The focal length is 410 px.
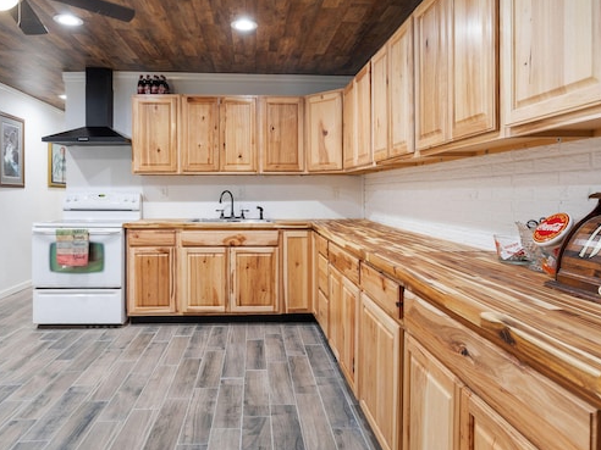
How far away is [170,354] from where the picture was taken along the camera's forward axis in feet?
10.1

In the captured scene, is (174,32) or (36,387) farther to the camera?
(174,32)

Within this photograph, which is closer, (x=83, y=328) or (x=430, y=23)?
(x=430, y=23)

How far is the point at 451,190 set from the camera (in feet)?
8.12

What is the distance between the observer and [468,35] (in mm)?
1597

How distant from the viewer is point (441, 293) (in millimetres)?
1187

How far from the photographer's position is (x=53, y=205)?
5818 millimetres

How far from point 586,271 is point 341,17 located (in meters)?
2.48

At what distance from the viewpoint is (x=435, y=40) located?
1873mm

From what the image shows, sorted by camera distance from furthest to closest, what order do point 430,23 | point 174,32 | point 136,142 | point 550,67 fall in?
1. point 136,142
2. point 174,32
3. point 430,23
4. point 550,67

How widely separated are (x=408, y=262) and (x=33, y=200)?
5461 millimetres

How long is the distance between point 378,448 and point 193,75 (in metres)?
3.75

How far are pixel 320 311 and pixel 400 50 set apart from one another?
204 cm

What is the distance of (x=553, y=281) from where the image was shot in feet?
4.18

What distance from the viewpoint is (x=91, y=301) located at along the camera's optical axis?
3.61m

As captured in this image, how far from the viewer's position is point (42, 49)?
3.46 m

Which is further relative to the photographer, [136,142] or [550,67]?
[136,142]

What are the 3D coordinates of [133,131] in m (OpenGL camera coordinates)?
(-1.61, 0.91, -3.88)

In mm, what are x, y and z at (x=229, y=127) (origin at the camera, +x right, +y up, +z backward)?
(-705, 957, -3986)

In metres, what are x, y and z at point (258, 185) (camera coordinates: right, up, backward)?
(-0.46, 0.42, -4.37)

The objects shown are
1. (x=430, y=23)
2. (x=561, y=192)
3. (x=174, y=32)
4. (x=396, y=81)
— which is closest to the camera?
(x=561, y=192)

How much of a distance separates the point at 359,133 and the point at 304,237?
112 centimetres

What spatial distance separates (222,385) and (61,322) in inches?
77.6
